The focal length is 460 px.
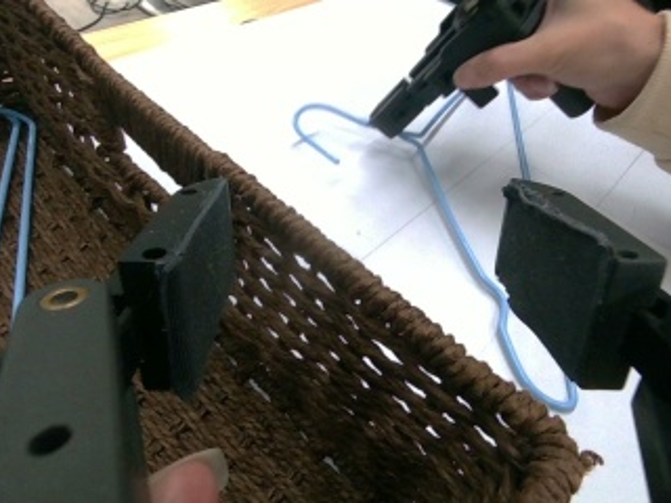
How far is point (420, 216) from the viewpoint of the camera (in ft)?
1.070

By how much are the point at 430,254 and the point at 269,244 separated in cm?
16.1

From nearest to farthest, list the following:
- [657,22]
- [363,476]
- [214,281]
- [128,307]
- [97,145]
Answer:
[128,307] → [214,281] → [363,476] → [97,145] → [657,22]

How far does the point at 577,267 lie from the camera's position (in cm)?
8.5

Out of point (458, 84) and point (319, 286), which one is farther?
point (458, 84)

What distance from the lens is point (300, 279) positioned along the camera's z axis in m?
0.160

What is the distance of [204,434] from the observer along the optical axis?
8.11 inches

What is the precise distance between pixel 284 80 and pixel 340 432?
33.1cm

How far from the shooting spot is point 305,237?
0.484 ft

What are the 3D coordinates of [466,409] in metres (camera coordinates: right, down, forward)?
(0.036, 0.044, 0.126)

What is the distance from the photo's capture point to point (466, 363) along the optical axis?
0.120 m

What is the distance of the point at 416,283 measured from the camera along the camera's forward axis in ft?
0.935

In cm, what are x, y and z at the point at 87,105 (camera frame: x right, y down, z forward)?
(-12.5, -7.3, 22.6)

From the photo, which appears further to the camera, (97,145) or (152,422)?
(97,145)

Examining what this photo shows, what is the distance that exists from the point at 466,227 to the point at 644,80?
13.8 centimetres

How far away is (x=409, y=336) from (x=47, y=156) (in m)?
0.295

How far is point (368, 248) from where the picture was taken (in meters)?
0.298
